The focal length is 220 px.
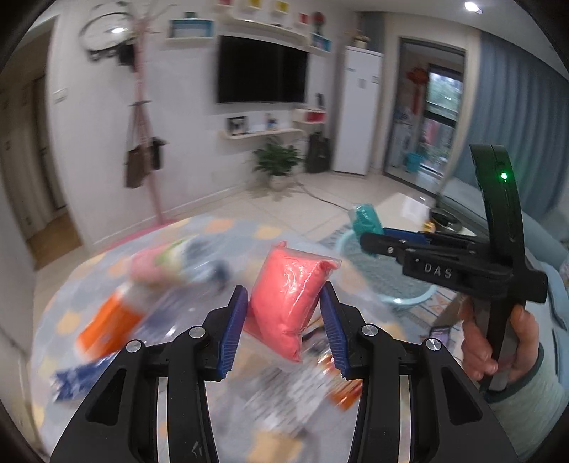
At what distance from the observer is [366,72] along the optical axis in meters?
1.915

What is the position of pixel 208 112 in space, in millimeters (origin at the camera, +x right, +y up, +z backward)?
(-624, 1015, -1515)

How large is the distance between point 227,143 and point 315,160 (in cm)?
122.0

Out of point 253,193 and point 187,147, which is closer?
point 187,147

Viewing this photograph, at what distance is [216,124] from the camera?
1.621 metres

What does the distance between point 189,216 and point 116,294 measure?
173.0 cm

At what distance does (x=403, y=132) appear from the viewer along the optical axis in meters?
3.129

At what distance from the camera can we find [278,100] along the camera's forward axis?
6.049 ft

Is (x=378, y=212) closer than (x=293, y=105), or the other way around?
(x=378, y=212)

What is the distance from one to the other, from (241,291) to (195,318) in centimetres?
13.1

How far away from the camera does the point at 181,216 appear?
1.734 metres

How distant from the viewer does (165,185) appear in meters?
1.564

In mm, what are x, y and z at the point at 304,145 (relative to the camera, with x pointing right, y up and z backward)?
(243, 1094, -2473)

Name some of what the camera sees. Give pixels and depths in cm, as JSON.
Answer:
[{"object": "teal pouch", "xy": [366, 218], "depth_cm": 20.5}, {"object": "pink pouch", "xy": [290, 297], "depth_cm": 11.0}]

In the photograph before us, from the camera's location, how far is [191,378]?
5.2 centimetres

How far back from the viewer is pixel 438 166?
10.781 ft

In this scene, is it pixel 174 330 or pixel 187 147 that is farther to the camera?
pixel 187 147

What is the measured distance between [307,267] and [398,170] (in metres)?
3.770
